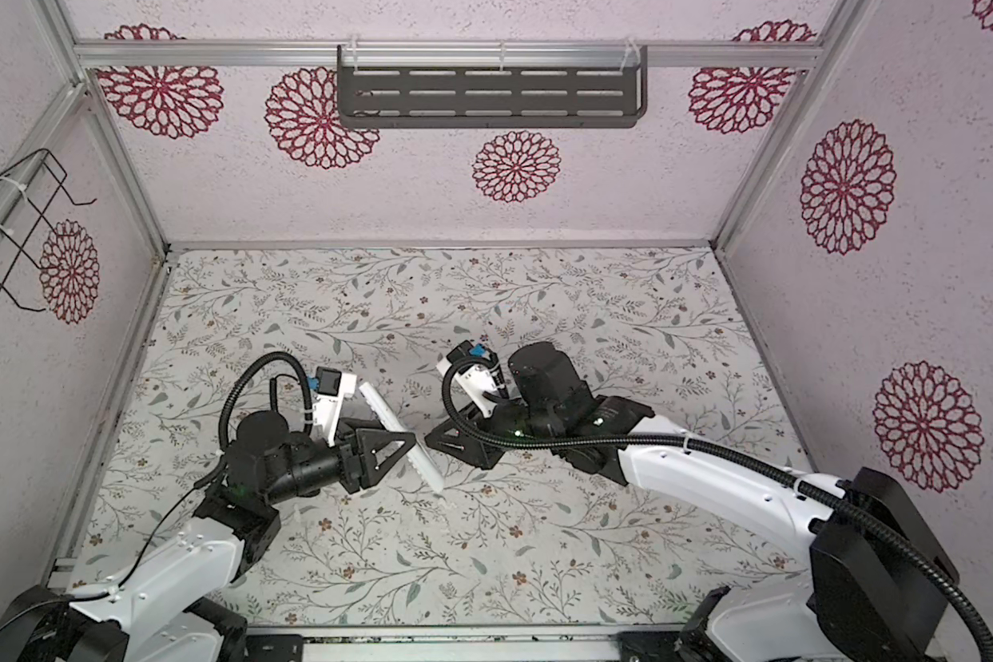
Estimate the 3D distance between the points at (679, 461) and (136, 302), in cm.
105.8
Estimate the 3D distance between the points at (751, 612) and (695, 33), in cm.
82.5
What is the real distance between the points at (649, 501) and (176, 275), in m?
0.95
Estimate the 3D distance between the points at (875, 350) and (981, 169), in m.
0.28
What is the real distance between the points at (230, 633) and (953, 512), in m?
0.90
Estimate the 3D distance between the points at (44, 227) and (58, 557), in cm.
47.9
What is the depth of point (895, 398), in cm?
84.4
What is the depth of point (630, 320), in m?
1.11
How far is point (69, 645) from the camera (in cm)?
45.5
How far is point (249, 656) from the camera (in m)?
0.75
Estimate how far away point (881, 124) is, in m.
0.87
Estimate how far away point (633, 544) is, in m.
0.85
